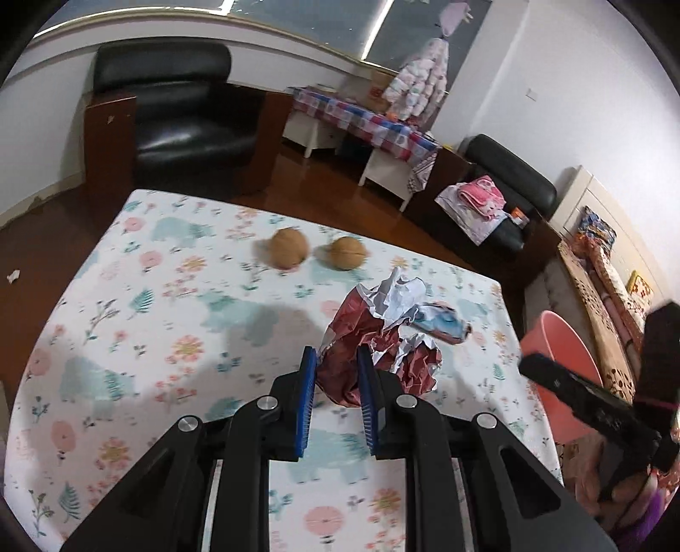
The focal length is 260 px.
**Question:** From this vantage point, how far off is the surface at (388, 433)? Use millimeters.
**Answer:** 69 millimeters.

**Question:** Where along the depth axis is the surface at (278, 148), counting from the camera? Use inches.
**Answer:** 43.9 inches.

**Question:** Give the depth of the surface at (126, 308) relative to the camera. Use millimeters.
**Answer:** 153 millimeters.

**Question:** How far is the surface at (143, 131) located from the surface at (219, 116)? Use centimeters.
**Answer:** 41.5 centimeters.

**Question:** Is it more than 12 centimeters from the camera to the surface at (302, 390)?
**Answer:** Nope.

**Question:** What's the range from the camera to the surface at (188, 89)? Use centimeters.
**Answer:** 86.2 centimeters.

